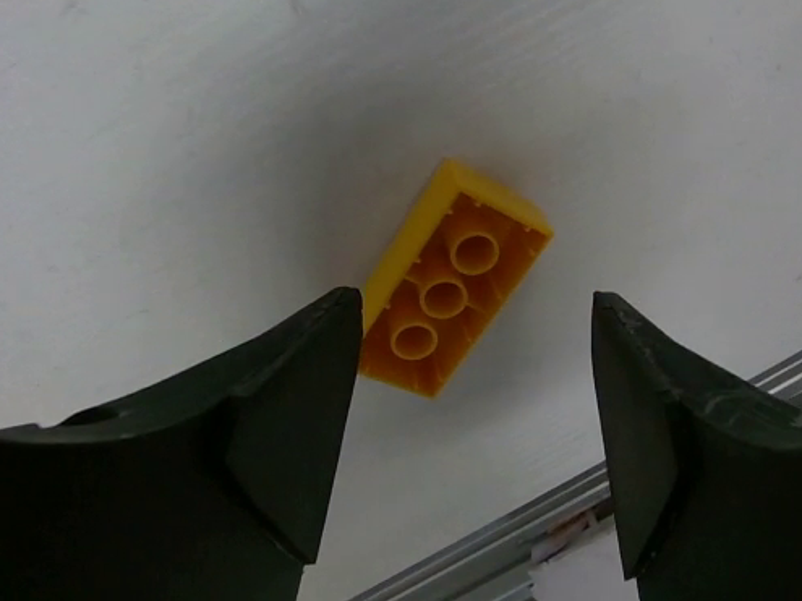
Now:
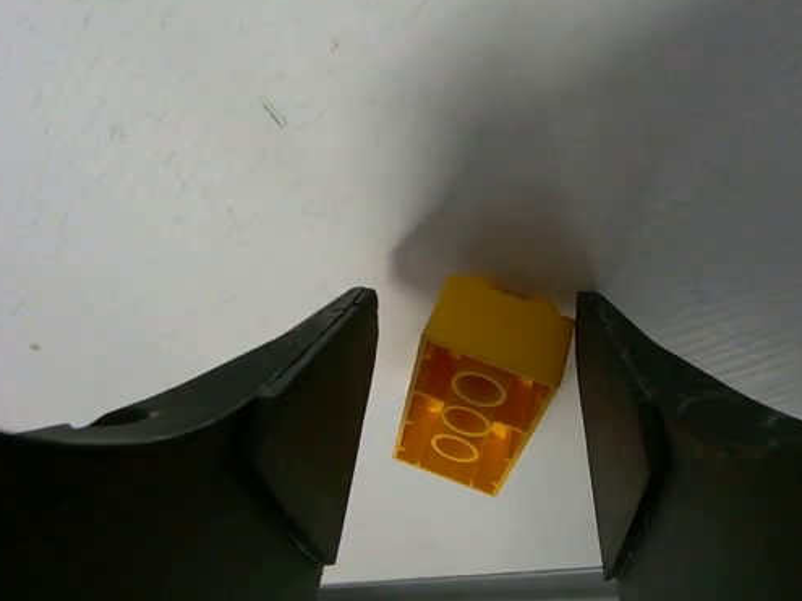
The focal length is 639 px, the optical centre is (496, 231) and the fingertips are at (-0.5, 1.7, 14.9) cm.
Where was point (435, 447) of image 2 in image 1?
[392, 346]
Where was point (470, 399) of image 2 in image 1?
[461, 267]
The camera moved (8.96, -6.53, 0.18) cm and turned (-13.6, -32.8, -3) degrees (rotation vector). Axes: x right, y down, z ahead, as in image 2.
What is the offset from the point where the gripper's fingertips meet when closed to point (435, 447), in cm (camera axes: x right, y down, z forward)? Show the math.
Same point in image 1: (392, 346)
Lens distortion: small
Corrected for the turn = (392, 346) rotated by (13.6, 32.8, 3) degrees = (773, 196)
Disparity in x = 773 - 435 = 338 px
Pixels from centre = 773 - 496 = 277 px
Depth = (focal length * move right - pixels from centre * move ahead) / disparity = (639 * 8.96 - 277 * 0.18) / 338 = (5725.44 - 49.86) / 338 = 5675.58 / 338 = 16.8 cm
Right of the camera = (x - centre x) * depth / focal length = (435 - 496) * 16.8 / 639 = -1.6 cm
Down from the camera = (y - centre y) * depth / focal length = (447 - 231) * 16.8 / 639 = 5.7 cm
From the fingertips = (right, down, depth) - fingertips = (-1.6, 5.7, 16.8) - (-0.5, 1.7, 14.9) = (-1.1, 4.0, 1.9) cm
Between the fingers? no
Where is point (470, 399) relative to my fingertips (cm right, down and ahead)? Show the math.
Same point in image 1: (461, 267)
Lens distortion: small
Corrected for the turn = (461, 267) rotated by (13.6, 32.8, 3) degrees = (867, 112)
Disparity in x = 867 - 470 = 397 px
Pixels from centre = 867 - 496 = 371 px
Depth = (focal length * move right - pixels from centre * move ahead) / disparity = (639 * 8.96 - 371 * 0.18) / 397 = (5725.44 - 66.78) / 397 = 5658.66 / 397 = 14.3 cm
Right of the camera = (x - centre x) * depth / focal length = (470 - 496) * 14.3 / 639 = -0.6 cm
Down from the camera = (y - centre y) * depth / focal length = (399 - 231) * 14.3 / 639 = 3.8 cm
From the fingertips = (right, down, depth) - fingertips = (-0.6, 3.8, 14.3) - (-0.5, 1.7, 14.9) = (-0.1, 2.1, -0.6) cm
Between the fingers? yes
